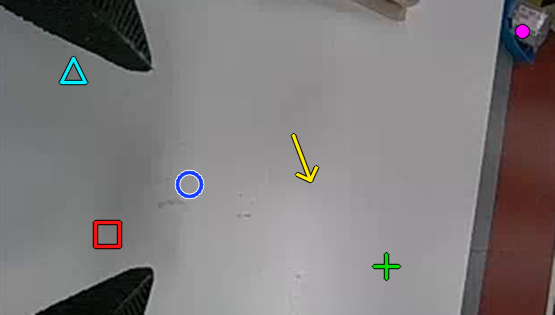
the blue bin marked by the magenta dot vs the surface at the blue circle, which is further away I'd go with the blue bin marked by the magenta dot.
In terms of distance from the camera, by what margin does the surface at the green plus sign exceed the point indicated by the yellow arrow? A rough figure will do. About 5 cm further away.
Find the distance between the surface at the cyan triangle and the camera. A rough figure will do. Roughly 20 cm from the viewpoint.
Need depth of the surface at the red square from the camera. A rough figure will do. Somewhere near 21 cm.
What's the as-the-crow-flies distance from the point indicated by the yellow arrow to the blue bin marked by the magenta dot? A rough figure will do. approx 201 cm
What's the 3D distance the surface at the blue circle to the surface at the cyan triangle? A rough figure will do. Best guess: 8 cm.
